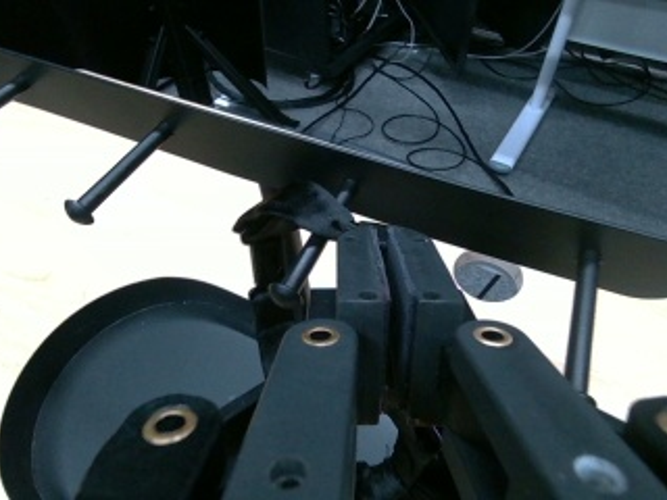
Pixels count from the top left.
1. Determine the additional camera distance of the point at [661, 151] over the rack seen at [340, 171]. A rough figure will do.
Roughly 1.2 m
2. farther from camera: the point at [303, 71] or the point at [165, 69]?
The point at [303, 71]
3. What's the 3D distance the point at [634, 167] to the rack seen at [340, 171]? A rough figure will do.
Roughly 1.5 m
